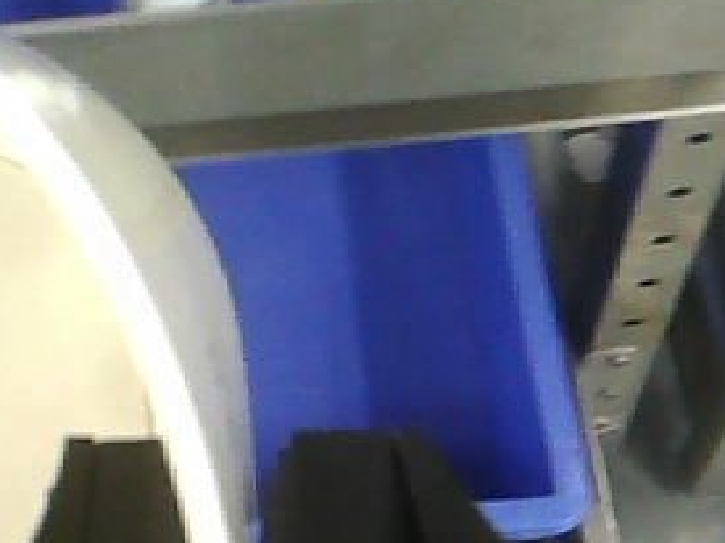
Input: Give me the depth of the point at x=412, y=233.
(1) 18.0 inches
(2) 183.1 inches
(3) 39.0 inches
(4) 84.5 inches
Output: (3)
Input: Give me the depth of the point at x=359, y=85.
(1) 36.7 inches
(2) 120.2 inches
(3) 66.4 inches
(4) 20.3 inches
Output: (4)
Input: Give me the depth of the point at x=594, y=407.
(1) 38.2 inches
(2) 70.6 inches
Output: (1)
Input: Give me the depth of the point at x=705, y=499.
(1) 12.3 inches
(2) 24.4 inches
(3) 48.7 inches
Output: (3)
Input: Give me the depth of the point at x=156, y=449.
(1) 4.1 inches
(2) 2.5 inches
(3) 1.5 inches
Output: (1)
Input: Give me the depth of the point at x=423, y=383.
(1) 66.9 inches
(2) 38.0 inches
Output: (2)
